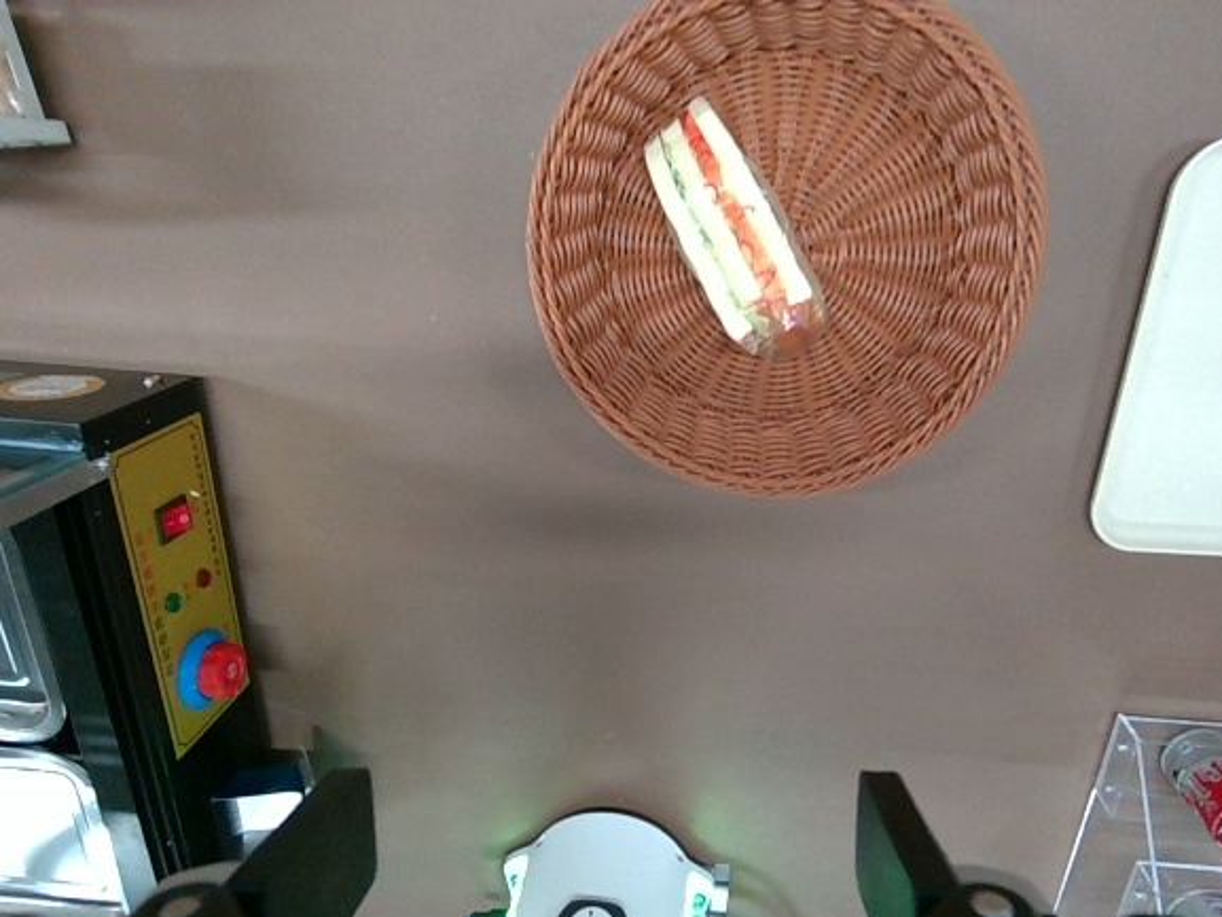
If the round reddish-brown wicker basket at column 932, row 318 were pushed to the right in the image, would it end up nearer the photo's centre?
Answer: no
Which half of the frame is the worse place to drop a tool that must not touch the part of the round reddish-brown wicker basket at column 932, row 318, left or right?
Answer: right
